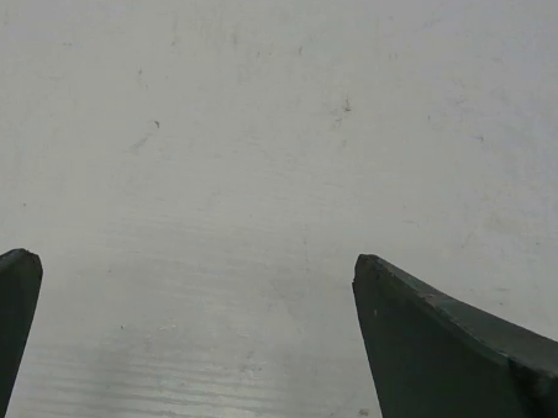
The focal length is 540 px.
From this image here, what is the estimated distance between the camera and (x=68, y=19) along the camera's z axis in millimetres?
290

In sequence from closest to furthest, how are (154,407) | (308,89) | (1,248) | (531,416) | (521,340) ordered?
(531,416), (521,340), (154,407), (1,248), (308,89)

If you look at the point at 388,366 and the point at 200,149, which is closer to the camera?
the point at 388,366

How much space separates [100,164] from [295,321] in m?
0.12

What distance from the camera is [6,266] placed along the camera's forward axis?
12.2 cm

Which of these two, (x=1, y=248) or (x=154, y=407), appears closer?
(x=154, y=407)

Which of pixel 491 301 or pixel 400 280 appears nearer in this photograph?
pixel 400 280

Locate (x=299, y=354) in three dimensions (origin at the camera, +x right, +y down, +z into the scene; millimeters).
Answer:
(7, 58, 216)

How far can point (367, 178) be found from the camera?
0.856ft

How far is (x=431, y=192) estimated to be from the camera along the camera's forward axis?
261 millimetres

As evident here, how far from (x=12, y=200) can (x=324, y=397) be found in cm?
16.0

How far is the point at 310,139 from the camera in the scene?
0.878ft

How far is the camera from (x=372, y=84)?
290 mm

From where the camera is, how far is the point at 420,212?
0.835 ft

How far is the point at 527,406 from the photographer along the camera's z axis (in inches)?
2.84

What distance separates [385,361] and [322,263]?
110mm

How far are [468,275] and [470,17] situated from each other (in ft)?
0.54

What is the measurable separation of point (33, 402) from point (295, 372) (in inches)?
4.00

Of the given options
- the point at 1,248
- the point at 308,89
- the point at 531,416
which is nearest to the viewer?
the point at 531,416

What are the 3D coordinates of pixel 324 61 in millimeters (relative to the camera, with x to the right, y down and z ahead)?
(23, -80, 294)

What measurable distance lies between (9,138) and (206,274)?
0.12 metres

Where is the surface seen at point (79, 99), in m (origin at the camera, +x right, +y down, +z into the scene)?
(-0.103, -0.056, 0.263)

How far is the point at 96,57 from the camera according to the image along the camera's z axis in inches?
10.94
